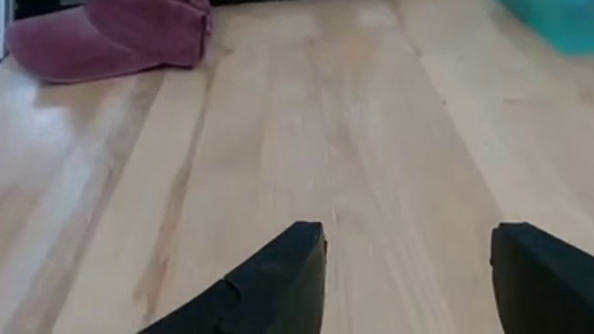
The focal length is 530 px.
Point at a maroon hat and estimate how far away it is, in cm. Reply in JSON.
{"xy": [140, 27], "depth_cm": 49.0}
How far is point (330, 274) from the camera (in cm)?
26.8
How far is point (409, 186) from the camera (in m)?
0.326
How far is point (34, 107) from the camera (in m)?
0.446
